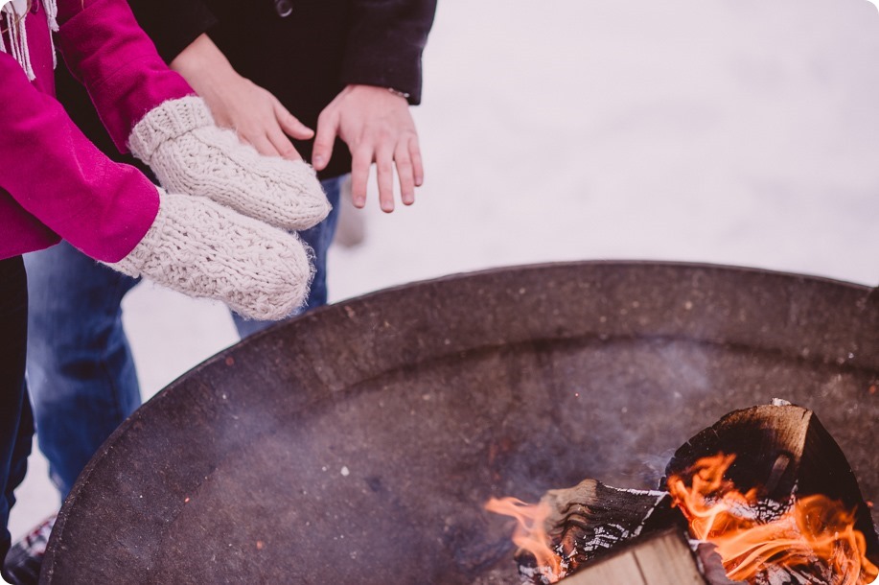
(1) Depth-wise, the cable knit mitten near (x=222, y=258) or the fire pit: which comes first?
A: the fire pit
B: the cable knit mitten
Solution: B
(2) Compute the norm of the vector from the cable knit mitten near (x=222, y=258) to the burning log near (x=580, y=526).
A: 0.73 meters
B: 0.33 meters
C: 0.49 meters
D: 0.23 meters
Solution: C
(3) Which is the far one, the point at (x=298, y=99) or the burning log near (x=580, y=526)?
A: the point at (x=298, y=99)
B: the burning log near (x=580, y=526)
Solution: A
(4) which of the point at (x=369, y=18) and the point at (x=143, y=440) does the camera see from farther away
A: the point at (x=369, y=18)
B: the point at (x=143, y=440)
Solution: A
(5) Quick check: how far is the fire pit near (x=456, y=418) from the point at (x=671, y=271)?
A: 0.34 meters
B: 0.07 meters
C: 0.16 meters
D: 0.03 meters
Solution: A
